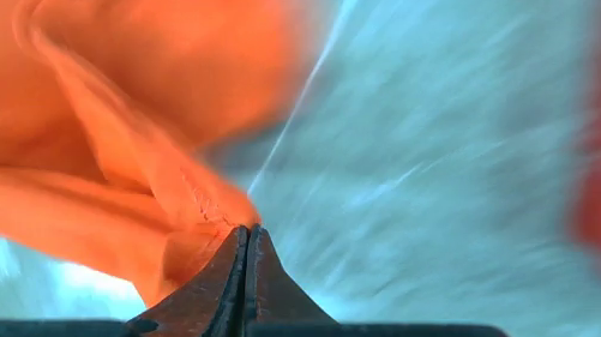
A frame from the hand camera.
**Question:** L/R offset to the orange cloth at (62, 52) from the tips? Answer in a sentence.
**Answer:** Lining my fingers up with the orange cloth at (62, 52) takes a sideways move of 4.7 in left.

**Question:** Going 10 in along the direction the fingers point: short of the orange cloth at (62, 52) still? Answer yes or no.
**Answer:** No.

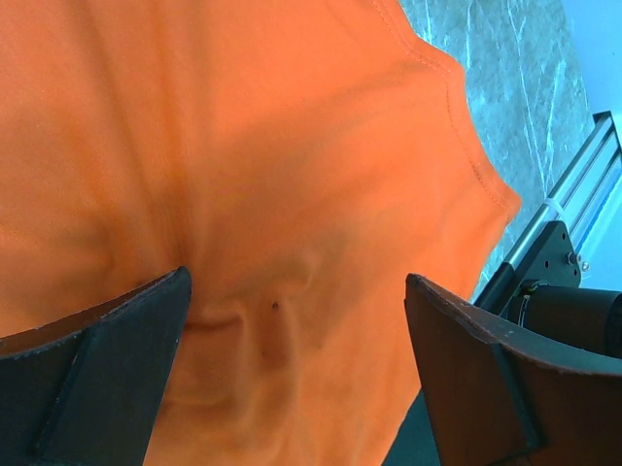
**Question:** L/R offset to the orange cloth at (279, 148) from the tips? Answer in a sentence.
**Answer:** Lining my fingers up with the orange cloth takes a sideways move of 0.4 in left.

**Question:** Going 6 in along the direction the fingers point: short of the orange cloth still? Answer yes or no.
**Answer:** No.

